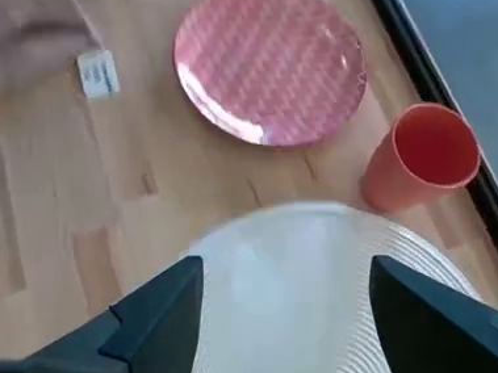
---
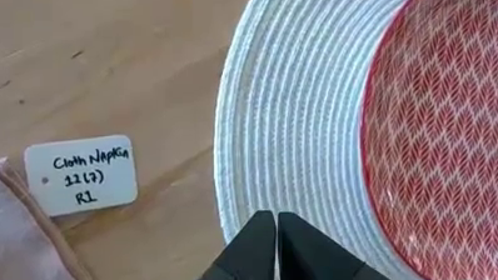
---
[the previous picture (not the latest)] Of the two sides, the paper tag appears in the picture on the left.
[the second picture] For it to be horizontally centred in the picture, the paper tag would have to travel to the right.
